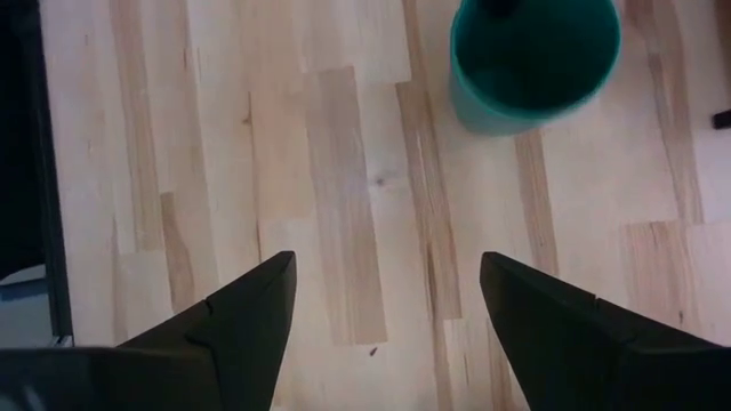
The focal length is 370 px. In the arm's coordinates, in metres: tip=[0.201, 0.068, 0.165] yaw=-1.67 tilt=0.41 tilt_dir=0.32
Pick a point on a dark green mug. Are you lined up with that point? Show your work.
Dark green mug: pixel (537, 47)
Where the gripper would land: (418, 233)
Offset right in the picture ≈ 0.076 m
Offset up in the picture ≈ 0.123 m
Picture right, in the arm's axes = (cos(yaw), sin(yaw)) = (cos(-1.67), sin(-1.67)) = (-0.099, -0.995)
Picture up, in the arm's axes = (-sin(yaw), cos(yaw)) = (0.995, -0.099)
Move = offset right · picture right + offset up · picture up = 0.076 · (-0.099, -0.995) + 0.123 · (0.995, -0.099) = (0.115, -0.088) m
Target = tip + move = (0.201, 0.068) + (0.115, -0.088) = (0.316, -0.020) m
Length of the move = √(0.115² + (-0.088)²) = 0.145 m
Lined up (within 0.02 m)? 0.145 ≥ 0.02, so no
